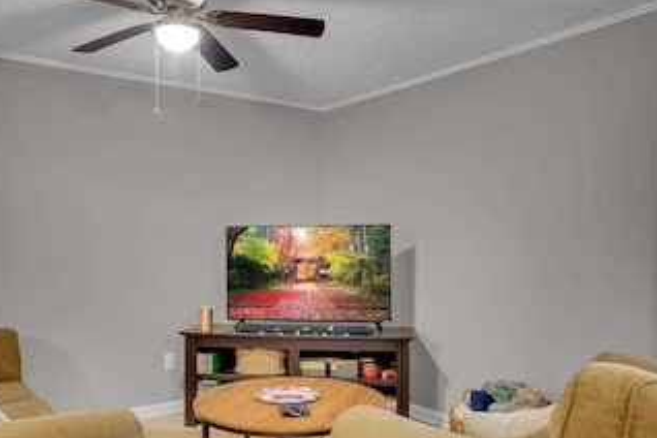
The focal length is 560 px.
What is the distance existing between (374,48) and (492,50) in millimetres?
723

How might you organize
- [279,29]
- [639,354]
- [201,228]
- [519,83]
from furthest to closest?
[201,228]
[519,83]
[639,354]
[279,29]

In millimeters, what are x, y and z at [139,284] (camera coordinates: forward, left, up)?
(3917, 1351, -464)

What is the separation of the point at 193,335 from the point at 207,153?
4.52ft

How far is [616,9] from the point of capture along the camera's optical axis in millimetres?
2943

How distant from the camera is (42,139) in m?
3.60

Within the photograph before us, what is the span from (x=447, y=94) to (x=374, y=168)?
794 mm

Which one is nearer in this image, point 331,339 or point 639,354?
point 639,354

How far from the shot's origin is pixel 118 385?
3.78 meters

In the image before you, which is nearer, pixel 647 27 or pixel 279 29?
pixel 279 29

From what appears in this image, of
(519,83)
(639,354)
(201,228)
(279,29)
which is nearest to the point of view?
(279,29)

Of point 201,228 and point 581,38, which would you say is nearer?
point 581,38

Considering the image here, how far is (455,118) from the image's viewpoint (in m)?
3.80

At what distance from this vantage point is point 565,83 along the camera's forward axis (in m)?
3.23

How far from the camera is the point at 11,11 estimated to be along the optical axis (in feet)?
9.27

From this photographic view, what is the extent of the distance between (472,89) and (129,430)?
2.95 meters

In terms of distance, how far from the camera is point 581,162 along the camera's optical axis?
124 inches

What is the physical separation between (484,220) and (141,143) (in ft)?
7.90

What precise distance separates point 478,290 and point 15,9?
3066 millimetres

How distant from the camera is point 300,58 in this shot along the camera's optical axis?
3617 mm

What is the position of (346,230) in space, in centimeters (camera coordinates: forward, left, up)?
(387, -11, -8)

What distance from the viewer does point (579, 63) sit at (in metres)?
3.17

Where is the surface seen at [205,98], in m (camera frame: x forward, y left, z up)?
(4.24, 0.94, 0.91)
